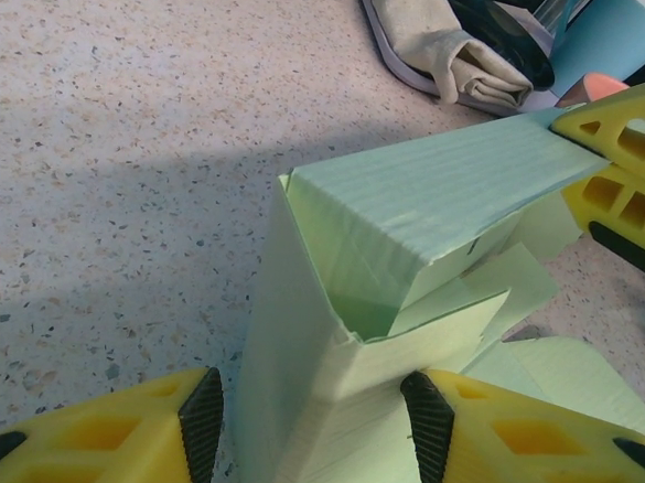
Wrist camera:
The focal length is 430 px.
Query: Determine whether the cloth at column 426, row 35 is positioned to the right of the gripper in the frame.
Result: yep
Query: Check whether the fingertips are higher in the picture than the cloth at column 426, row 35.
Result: nope
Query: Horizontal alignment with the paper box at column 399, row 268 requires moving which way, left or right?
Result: right
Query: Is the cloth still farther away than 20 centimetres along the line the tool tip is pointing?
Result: yep
